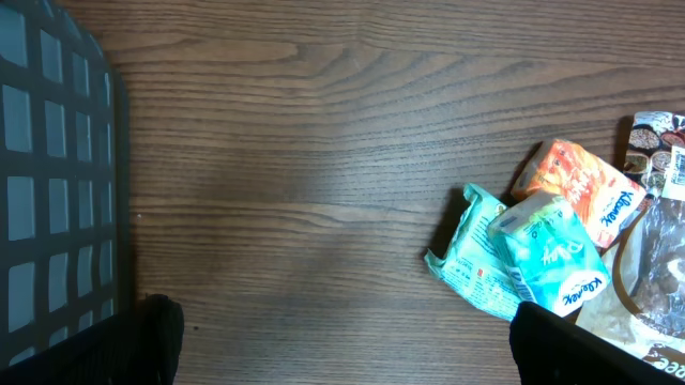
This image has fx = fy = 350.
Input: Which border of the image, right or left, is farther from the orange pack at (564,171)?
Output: Left.
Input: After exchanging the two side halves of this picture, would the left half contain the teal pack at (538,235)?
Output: Yes.
